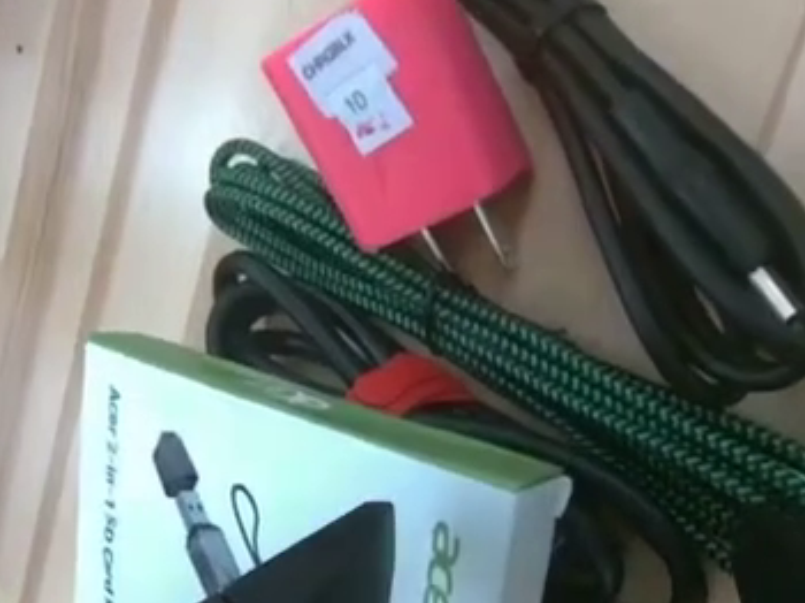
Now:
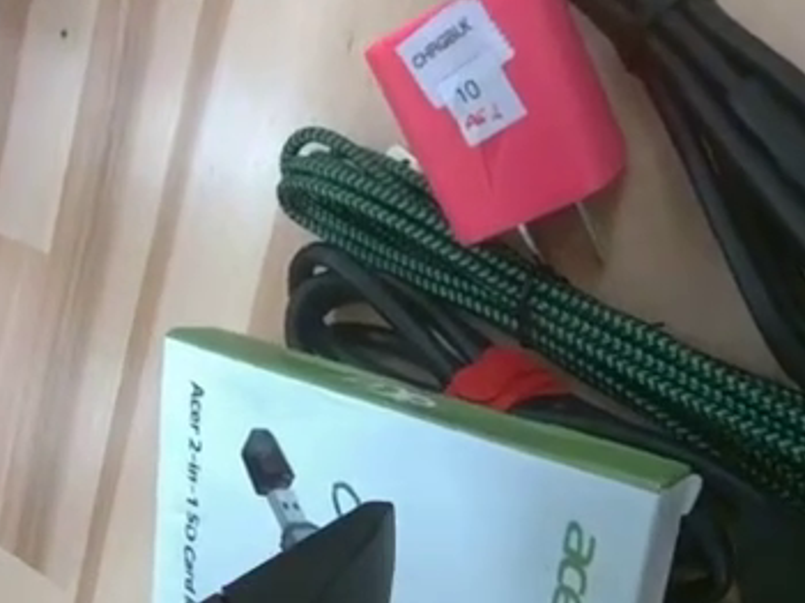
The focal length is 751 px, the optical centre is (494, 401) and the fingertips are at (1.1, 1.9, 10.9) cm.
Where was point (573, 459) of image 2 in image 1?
[444, 461]
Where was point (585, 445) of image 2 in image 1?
[464, 448]
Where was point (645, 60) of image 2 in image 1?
[539, 70]
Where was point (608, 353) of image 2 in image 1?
[506, 359]
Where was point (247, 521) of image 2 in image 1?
[159, 522]
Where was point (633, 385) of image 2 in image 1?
[531, 390]
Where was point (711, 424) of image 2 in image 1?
[601, 429]
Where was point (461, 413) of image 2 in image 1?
[352, 417]
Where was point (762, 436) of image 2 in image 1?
[647, 440]
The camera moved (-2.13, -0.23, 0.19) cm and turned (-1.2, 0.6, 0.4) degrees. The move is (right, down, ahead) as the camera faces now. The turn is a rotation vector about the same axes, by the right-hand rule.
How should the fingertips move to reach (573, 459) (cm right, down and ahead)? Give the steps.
In image 1: (444, 461)
Lens distortion: small
Corrected for the turn = (444, 461) rotated by (1.2, -0.6, -0.4) degrees = (437, 446)
Disparity in x = 437 − 573 = -136 px
Pixels from centre = 437 − 494 = -57 px
Depth = (focal length × move right − pixels from centre × move ahead) / disparity = (751 × (-2.13) − (-57) × 0.19) / (-136) = (-1599.63 − (-10.83)) / (-136) = -1588.8 / (-136) = 11.7 cm
Right of the camera = (x − centre x) × depth / focal length = (573 − 494) × 11.7 / 751 = 1.2 cm
Down from the camera = (y − centre y) × depth / focal length = (459 − 401) × 11.7 / 751 = 0.9 cm
From the fingertips = (right, down, depth) − fingertips = (1.2, 0.9, 11.7) − (1.1, 1.9, 10.9) = (0.1, -1.0, 0.8) cm
Is that point where the fingertips would close? maybe
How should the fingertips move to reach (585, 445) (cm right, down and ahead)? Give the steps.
In image 1: (464, 448)
Lens distortion: small
Corrected for the turn = (464, 448) rotated by (1.2, -0.6, -0.4) degrees = (456, 432)
Disparity in x = 456 − 585 = -129 px
Pixels from centre = 456 − 494 = -38 px
Depth = (focal length × move right − pixels from centre × move ahead) / disparity = (751 × (-2.13) − (-38) × 0.19) / (-129) = (-1599.63 − (-7.22)) / (-129) = -1592.41 / (-129) = 12.3 cm
Right of the camera = (x − centre x) × depth / focal length = (585 − 494) × 12.3 / 751 = 1.5 cm
Down from the camera = (y − centre y) × depth / focal length = (445 − 401) × 12.3 / 751 = 0.7 cm
From the fingertips = (right, down, depth) − fingertips = (1.5, 0.7, 12.3) − (1.1, 1.9, 10.9) = (0.4, -1.2, 1.4) cm
Is that point where the fingertips would close? no
